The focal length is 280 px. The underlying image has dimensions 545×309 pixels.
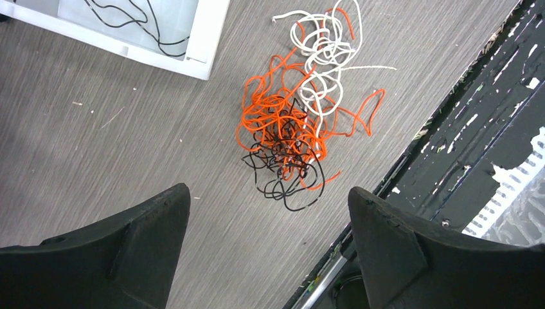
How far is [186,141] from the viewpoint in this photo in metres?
0.312

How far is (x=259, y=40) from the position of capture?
0.940 feet

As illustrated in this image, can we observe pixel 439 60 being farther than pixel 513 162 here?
No

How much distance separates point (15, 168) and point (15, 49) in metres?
0.133

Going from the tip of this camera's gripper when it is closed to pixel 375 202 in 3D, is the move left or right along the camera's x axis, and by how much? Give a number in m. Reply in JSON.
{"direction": "right", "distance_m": 0.044}

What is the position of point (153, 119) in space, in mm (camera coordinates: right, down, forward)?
(-132, -41, 307)

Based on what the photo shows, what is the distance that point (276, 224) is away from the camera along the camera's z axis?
334 millimetres

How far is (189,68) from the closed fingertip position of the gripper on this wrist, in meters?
0.155

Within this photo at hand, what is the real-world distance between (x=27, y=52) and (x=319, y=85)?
12.32 inches

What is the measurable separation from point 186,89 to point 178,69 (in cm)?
5.9

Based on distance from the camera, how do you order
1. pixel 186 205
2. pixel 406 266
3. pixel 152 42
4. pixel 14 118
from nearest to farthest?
pixel 406 266
pixel 186 205
pixel 152 42
pixel 14 118

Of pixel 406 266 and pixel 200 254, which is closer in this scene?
pixel 406 266

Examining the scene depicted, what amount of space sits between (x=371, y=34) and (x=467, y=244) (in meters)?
0.267

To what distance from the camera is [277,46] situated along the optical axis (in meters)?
0.287

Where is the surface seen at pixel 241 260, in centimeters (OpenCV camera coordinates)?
(-3.8, 13.0, 34.6)

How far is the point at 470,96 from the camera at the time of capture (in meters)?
0.296

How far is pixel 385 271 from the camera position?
99 mm

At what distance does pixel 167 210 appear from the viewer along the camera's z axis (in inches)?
4.61

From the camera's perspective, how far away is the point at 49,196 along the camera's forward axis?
32.9cm

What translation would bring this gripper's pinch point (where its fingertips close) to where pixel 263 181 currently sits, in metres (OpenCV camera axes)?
(-0.008, 0.012, 0.172)

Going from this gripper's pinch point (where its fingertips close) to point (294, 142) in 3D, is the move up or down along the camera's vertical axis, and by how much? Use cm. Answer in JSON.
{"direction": "up", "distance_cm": 3.1}

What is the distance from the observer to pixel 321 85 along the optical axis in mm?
296

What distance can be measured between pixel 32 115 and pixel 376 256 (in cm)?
37.8

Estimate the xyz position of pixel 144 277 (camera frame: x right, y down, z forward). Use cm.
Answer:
(-4.5, 4.3, 9.7)

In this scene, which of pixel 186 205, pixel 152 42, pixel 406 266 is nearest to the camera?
pixel 406 266

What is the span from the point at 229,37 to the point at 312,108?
0.115 meters

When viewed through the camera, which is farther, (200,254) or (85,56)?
(200,254)
